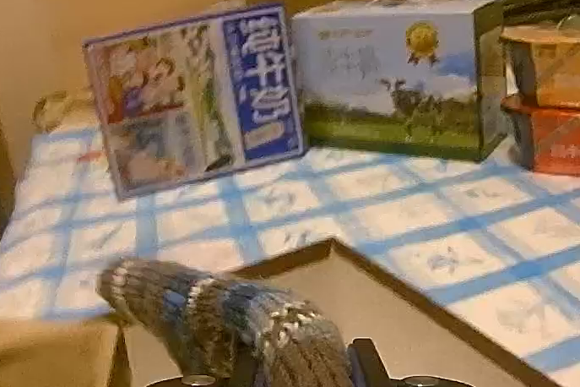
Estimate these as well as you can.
Is the box at (192,95) narrower than 53 cm or not? Answer in JSON.
Answer:
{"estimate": true}
Would carrying the beige cloth at (13,358) to the box at (192,95) move it farther from the camera or closer to the camera? Answer in JSON.
Answer:
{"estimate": "farther"}
Which way does the beige cloth at (13,358) have to go in the picture to reach the box at (192,95)? Up or down? Answer in JSON.
Answer:
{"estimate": "up"}
